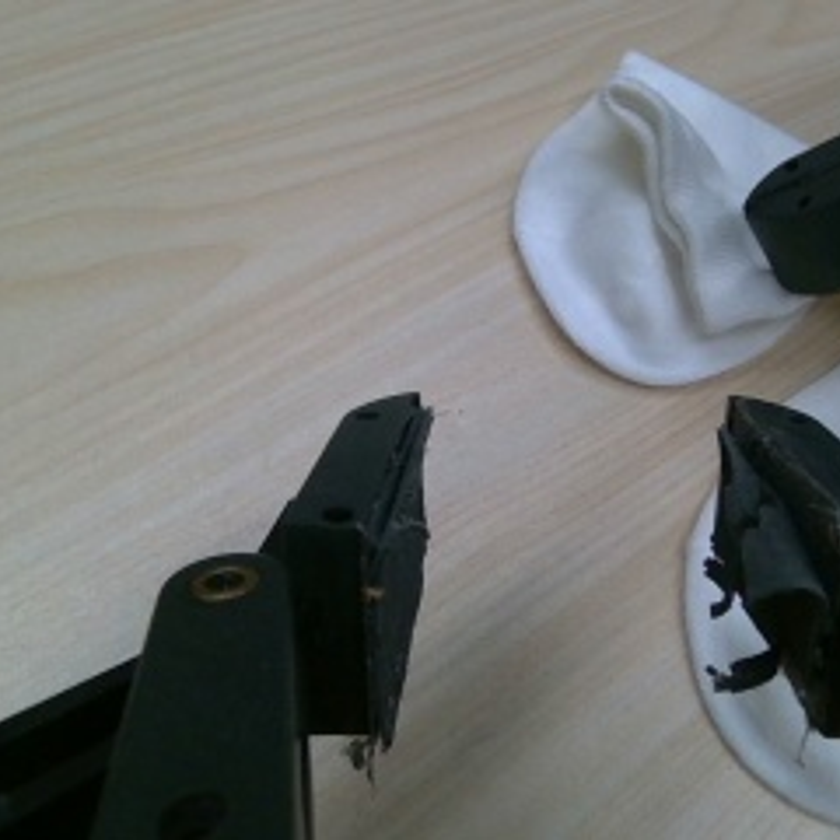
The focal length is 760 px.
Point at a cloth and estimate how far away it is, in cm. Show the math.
Position in the image: (649, 267)
Edges: (534, 154), (798, 312)
Size in the image = sqrt((798 - 534)^2 + (312 - 154)^2) = 308 px
Real size: about 7.9 cm
Distance from the camera = focal length * real size / size in the image = 760 * 7.9 / 308 = 19.5 cm
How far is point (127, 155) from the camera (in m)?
0.178
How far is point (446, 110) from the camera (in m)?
0.208
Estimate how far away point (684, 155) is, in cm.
17.6
